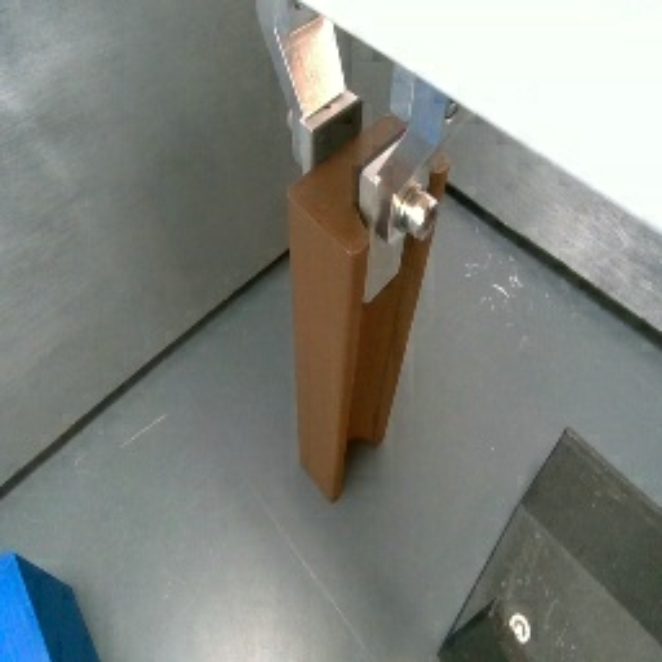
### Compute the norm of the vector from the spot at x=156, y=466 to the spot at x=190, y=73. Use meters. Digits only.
0.196

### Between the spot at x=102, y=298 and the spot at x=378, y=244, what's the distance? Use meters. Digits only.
0.197

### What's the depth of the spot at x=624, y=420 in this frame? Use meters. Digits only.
0.256

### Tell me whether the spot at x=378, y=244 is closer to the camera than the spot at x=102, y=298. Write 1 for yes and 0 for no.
1

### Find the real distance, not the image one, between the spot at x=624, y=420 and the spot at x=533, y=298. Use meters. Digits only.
0.084

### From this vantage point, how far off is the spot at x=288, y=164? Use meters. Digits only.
0.315

